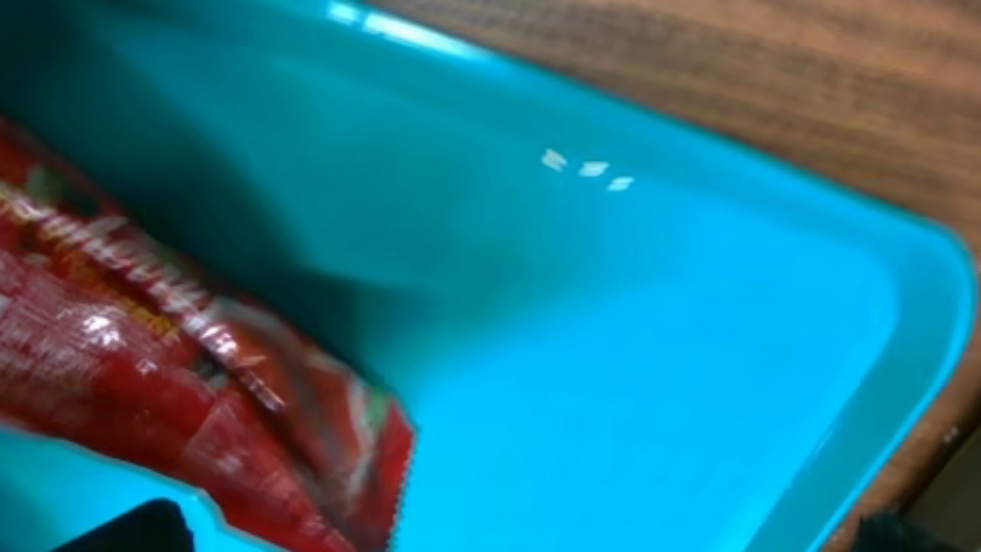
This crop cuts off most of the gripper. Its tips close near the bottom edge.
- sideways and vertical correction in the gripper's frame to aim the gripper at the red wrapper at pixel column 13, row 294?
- Left by 7.6 cm; up by 2.7 cm
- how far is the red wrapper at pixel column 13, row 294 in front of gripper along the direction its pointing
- Around 2.2 cm
